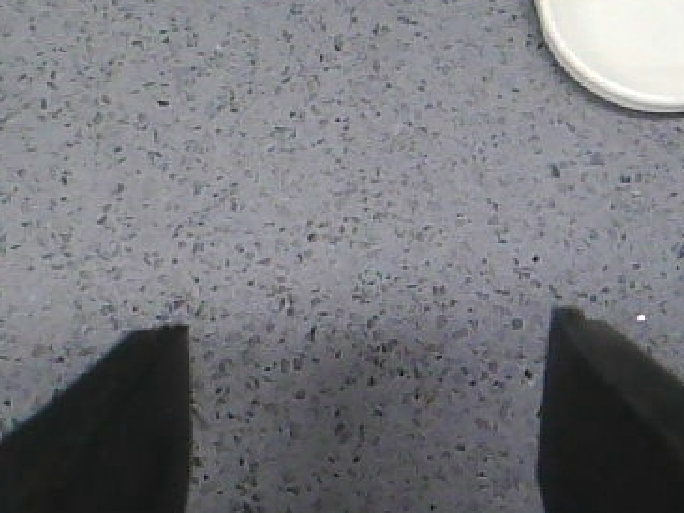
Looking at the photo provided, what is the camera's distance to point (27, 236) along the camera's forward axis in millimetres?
246

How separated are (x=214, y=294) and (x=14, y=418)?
55 mm

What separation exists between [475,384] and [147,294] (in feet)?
0.286

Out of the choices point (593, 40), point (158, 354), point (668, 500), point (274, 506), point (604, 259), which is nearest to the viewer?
point (668, 500)

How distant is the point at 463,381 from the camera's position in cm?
23.7

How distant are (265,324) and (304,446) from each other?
3.2 cm

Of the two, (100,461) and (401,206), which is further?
(401,206)

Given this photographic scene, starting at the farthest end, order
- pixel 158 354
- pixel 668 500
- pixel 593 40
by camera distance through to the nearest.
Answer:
pixel 593 40
pixel 158 354
pixel 668 500

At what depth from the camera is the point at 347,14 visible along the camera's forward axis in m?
0.273

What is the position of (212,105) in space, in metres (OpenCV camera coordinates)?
(-0.037, -0.043, 0.261)

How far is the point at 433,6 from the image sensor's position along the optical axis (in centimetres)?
27.5

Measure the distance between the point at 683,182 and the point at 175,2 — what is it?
158 mm

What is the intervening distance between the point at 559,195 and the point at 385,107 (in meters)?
0.056

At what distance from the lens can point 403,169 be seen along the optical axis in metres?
0.256

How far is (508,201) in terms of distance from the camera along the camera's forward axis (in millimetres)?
254

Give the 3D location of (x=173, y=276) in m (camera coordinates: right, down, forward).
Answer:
(-0.044, 0.005, 0.244)

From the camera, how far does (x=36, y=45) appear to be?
0.265 m

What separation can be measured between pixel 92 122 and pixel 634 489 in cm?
20.2

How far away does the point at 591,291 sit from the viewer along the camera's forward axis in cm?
24.6

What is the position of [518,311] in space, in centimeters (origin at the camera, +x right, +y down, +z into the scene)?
(4.7, 1.4, 24.4)

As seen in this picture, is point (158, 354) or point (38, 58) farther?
point (38, 58)

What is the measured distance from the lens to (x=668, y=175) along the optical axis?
259 millimetres

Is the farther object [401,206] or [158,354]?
[401,206]
